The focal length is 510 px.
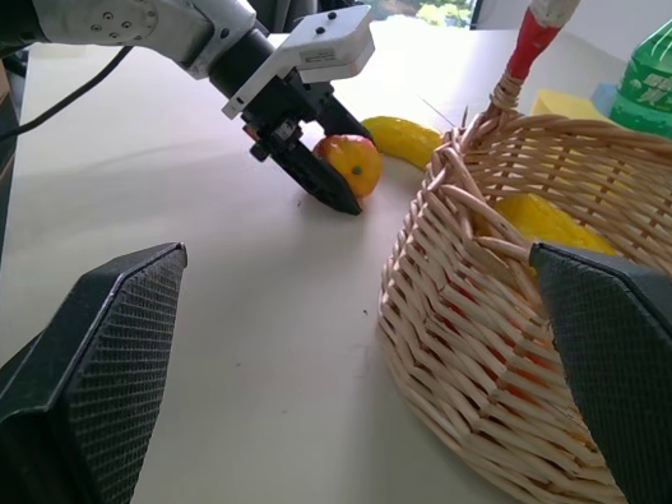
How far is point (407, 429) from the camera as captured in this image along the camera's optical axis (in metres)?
0.241

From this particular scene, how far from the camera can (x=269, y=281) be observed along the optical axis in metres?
0.308

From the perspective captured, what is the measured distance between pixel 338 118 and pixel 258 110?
0.077m

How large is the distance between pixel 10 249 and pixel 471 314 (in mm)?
278

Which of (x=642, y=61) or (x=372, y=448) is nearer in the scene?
(x=372, y=448)

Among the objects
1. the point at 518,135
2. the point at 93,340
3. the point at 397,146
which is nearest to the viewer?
the point at 93,340

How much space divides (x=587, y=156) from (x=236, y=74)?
22.5 cm

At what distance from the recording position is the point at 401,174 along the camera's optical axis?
41.9 cm

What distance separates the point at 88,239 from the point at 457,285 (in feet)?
0.787

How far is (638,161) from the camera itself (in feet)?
0.993

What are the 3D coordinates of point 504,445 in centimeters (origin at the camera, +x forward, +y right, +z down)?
(20.9, 6.8, 7.9)

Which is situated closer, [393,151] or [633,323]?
[633,323]

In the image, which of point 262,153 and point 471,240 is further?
point 262,153

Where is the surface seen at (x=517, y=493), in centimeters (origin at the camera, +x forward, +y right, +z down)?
(21.2, 7.5, 10.0)

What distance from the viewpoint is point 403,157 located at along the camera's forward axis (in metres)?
0.428

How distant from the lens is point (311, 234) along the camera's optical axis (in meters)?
0.349

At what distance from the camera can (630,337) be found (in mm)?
72

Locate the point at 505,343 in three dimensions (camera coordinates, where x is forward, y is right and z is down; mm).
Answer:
(190, 63, 34)

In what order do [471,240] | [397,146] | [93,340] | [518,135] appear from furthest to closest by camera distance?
[397,146], [518,135], [471,240], [93,340]

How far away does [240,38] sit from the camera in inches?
12.06

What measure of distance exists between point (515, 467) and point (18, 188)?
1.187ft

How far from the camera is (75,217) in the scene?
33.4cm

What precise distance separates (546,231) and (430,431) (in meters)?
0.132
